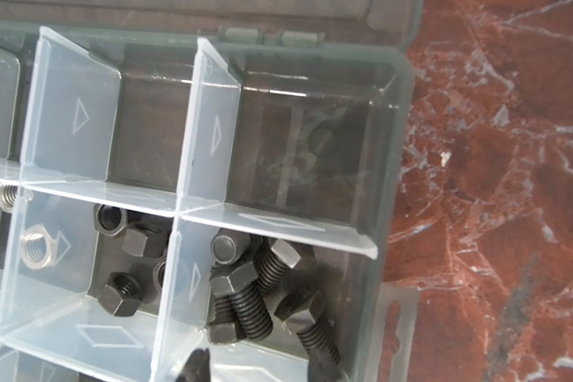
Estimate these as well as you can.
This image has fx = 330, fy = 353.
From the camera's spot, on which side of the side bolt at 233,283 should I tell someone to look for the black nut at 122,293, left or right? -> left
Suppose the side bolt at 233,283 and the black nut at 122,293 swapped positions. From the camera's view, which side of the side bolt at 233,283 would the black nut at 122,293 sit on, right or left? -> right
